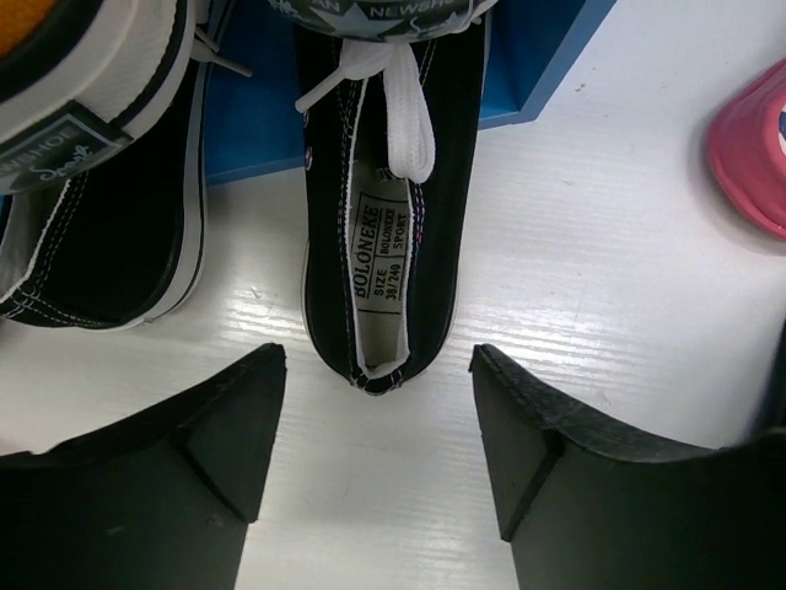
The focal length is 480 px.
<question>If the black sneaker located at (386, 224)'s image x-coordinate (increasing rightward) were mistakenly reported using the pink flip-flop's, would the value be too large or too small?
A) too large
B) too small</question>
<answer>A</answer>
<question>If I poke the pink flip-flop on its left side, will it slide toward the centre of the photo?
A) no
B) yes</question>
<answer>A</answer>
